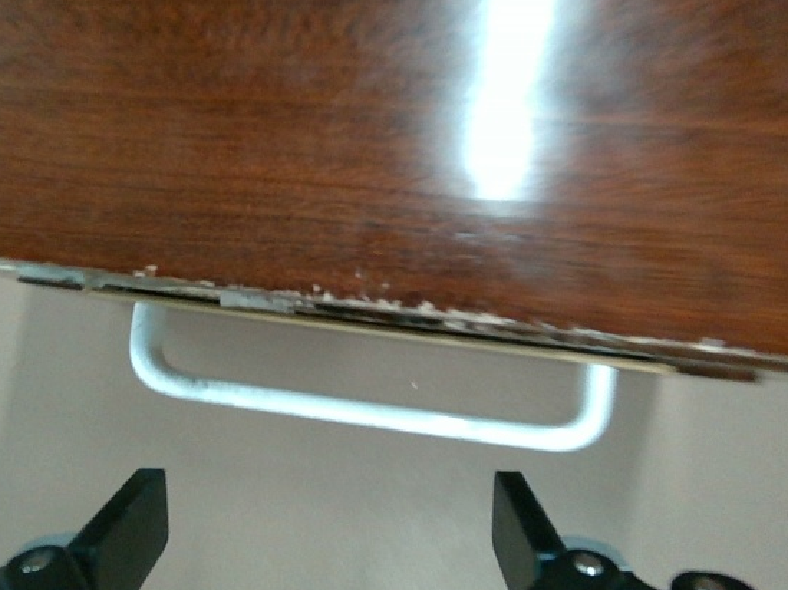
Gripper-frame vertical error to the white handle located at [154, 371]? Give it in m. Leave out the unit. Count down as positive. -0.031
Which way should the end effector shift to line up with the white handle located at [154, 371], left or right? left
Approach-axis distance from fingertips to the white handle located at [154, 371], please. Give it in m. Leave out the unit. 0.032
